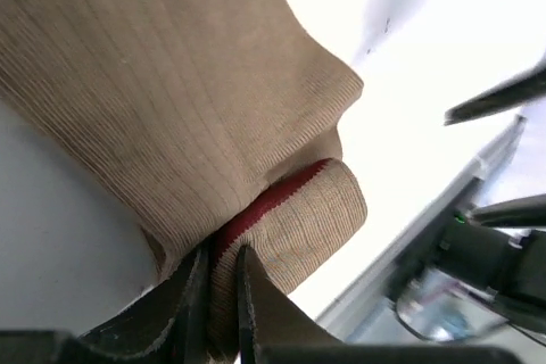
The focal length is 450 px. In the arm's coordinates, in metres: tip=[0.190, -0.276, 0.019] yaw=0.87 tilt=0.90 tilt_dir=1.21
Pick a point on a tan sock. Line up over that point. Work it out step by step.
Tan sock: at (151, 47)
Spot straight below the gripper: (196, 236)
Offset right in the image: about -0.014 m
Offset up in the image: about 0.069 m
Image right, in the arm's axes = (cos(yaw), sin(yaw)) = (cos(0.87), sin(0.87)) = (0.645, 0.764)
Image up, in the arm's axes = (-sin(yaw), cos(yaw)) = (-0.764, 0.645)
Move = offset right * image right + offset up * image up = -0.014 * (0.645, 0.764) + 0.069 * (-0.764, 0.645) = (-0.062, 0.034) m
New position = tip + move = (0.190, -0.276) + (-0.062, 0.034) = (0.128, -0.242) m
Length of the move = sqrt((-0.062)^2 + 0.034^2) = 0.071 m
Lined up before the move (within 0.02 m)? 0.071 >= 0.02, so no
